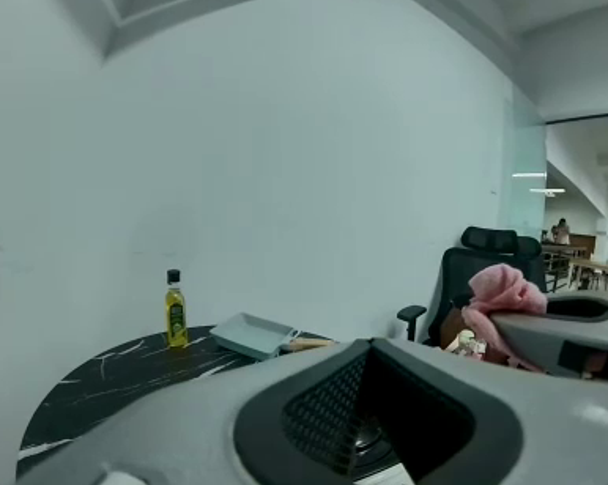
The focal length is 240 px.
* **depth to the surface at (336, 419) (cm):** 8.4
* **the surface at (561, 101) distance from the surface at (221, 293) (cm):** 340.6
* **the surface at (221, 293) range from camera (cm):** 99.1
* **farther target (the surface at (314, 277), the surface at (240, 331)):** surface at (314, 277)
